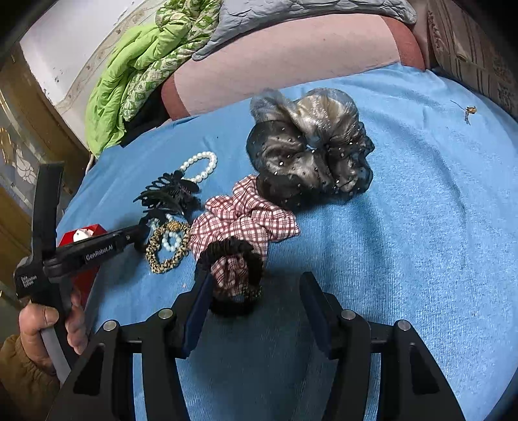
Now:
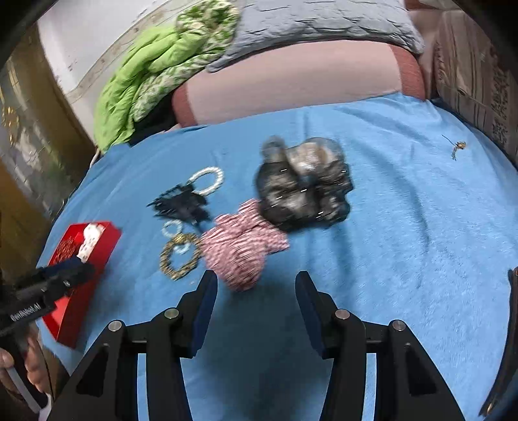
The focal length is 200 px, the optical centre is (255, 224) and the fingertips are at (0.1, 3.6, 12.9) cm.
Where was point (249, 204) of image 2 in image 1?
[245, 182]
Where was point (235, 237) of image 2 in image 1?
[230, 223]
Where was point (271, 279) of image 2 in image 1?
[280, 274]
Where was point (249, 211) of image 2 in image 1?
[245, 190]
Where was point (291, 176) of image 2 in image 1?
[294, 136]
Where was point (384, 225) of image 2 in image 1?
[412, 195]
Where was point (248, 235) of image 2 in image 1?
[246, 221]
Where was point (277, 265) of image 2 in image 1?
[287, 256]
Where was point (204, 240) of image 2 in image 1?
[192, 229]
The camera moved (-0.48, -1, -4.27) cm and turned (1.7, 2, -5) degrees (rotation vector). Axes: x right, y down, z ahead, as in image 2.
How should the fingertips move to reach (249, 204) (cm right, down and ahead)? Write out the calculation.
In image 1: (245, 182)
Lens distortion: small
With the camera's turn undone = (245, 182) rotated by (-1.7, -2, 5) degrees = (242, 187)
Shift in y = 187 - 204 = -17 px
Pixels from centre = 187 - 224 = -37 px
Depth = (focal length * move down - pixels from centre * move ahead) / shift = (200 * (-1) - (-37) * (-4.27)) / (-17) = (-200 - 157.99) / (-17) = -357.99 / (-17) = 21.1 cm
Right of the camera = (x - centre x) * depth / focal length = (249 - 255) * 21.1 / 200 = -0.6 cm
Down from the camera = (y - centre y) * depth / focal length = (204 - 224) * 21.1 / 200 = -2.1 cm
From the fingertips = (right, down, depth) - fingertips = (-0.6, -2.1, 21.1) - (0.1, 3.6, 12.9) = (-0.7, -5.7, 8.2) cm
Between the fingers? no
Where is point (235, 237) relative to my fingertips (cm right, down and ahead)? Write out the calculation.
In image 1: (230, 223)
Lens distortion: small
With the camera's turn undone = (230, 223) rotated by (-1.7, -2, 5) degrees = (223, 226)
Shift in x = 223 - 235 = -12 px
Pixels from centre = 223 - 255 = -32 px
Depth = (focal length * move right - pixels from centre * move ahead) / shift = (200 * (-0.48) - (-32) * (-4.27)) / (-12) = (-96 - 136.64) / (-12) = -232.64 / (-12) = 19.4 cm
Right of the camera = (x - centre x) * depth / focal length = (235 - 255) * 19.4 / 200 = -1.9 cm
Down from the camera = (y - centre y) * depth / focal length = (237 - 224) * 19.4 / 200 = 1.3 cm
From the fingertips = (right, down, depth) - fingertips = (-1.9, 1.3, 19.4) - (0.1, 3.6, 12.9) = (-2.0, -2.3, 6.5) cm
Between the fingers? no
